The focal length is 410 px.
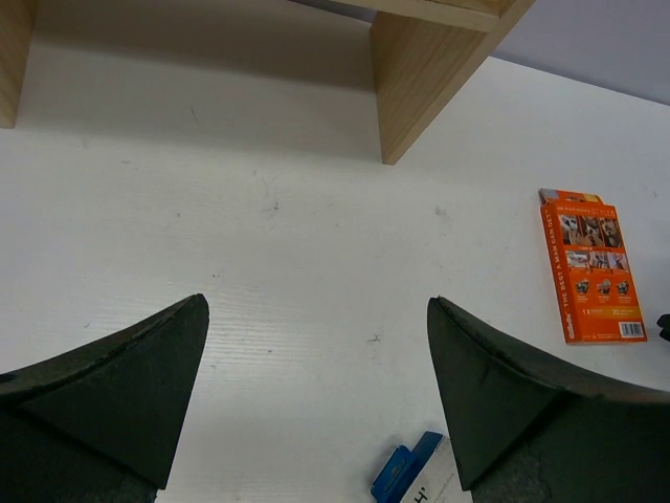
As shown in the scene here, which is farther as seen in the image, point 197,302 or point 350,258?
point 350,258

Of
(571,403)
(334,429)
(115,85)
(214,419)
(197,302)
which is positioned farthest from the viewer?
(115,85)

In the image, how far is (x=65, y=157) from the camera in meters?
0.385

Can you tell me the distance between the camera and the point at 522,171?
0.539 meters

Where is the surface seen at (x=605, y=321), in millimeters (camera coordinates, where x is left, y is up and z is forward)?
(-318, -76, 474)

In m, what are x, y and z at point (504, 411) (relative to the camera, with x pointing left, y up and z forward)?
(-0.035, -0.032, 0.084)

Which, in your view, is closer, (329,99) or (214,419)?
(214,419)

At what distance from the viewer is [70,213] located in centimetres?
37.2

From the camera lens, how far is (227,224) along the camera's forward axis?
410 mm

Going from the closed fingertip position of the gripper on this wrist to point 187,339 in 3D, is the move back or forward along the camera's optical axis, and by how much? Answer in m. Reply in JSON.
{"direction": "back", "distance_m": 0.021}

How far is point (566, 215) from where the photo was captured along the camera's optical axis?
50.5cm

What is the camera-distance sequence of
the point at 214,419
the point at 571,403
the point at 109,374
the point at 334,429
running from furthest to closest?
the point at 334,429 → the point at 214,419 → the point at 109,374 → the point at 571,403

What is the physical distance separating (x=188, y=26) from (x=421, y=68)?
0.883ft

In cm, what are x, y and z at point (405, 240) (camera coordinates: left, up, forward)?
(-8.1, 1.7, 46.0)

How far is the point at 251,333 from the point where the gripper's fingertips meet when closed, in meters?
0.253

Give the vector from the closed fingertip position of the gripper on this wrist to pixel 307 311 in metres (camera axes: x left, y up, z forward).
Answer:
(0.020, -0.038, 0.257)

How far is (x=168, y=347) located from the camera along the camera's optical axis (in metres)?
0.114

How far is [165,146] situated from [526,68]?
1.692 feet

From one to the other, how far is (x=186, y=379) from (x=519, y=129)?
567mm

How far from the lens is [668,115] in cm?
66.1

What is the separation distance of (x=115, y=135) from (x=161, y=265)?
0.141 metres

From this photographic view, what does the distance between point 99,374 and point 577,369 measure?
9.7 cm

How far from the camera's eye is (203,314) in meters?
0.146

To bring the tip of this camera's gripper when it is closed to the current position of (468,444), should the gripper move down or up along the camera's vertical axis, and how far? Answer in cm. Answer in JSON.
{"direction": "down", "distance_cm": 3.1}

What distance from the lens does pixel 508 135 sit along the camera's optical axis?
1.806ft

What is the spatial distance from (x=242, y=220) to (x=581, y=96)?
1.799 ft

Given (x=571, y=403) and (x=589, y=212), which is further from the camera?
(x=589, y=212)
